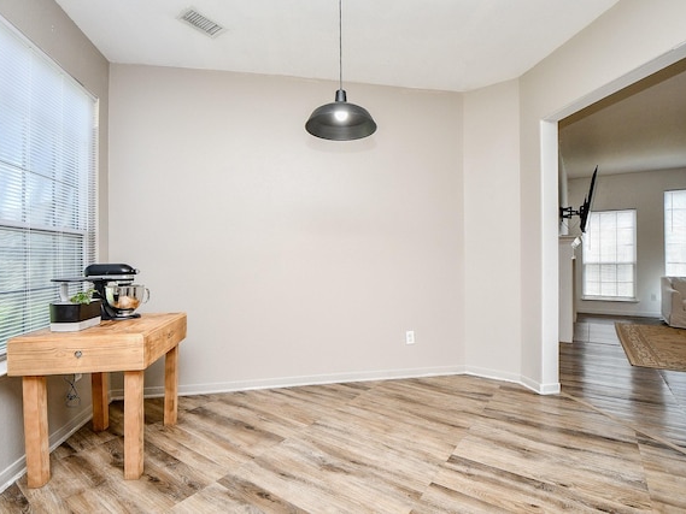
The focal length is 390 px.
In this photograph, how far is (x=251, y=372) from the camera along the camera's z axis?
3331 millimetres

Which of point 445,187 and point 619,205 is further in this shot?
point 619,205

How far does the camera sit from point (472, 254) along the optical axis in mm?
3671

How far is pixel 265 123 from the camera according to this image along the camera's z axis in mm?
3360

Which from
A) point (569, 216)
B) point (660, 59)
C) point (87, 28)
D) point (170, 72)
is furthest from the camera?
point (569, 216)

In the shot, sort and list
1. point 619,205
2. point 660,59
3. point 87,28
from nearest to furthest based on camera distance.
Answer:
point 660,59, point 87,28, point 619,205

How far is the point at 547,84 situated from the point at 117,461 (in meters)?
3.88

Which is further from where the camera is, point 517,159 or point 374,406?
point 517,159

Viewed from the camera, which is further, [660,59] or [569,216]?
[569,216]

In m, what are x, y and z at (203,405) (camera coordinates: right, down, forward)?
(-1.06, 1.12, 2.97)

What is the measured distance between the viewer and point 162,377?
321 centimetres

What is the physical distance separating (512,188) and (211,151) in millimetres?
2638

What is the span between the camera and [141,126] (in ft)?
10.4

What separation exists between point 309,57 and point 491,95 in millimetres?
1704

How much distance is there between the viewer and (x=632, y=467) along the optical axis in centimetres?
201

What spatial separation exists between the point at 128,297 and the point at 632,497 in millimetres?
2840

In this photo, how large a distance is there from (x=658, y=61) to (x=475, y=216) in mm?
1737

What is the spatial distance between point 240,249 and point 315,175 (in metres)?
0.92

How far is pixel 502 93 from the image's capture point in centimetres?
349

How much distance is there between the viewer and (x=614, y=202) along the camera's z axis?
7782 millimetres

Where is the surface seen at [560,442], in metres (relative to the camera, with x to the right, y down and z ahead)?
(1.30, 1.11, 2.30)

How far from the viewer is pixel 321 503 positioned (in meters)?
1.76

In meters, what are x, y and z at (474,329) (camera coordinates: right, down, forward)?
(1.25, 0.68, 3.66)
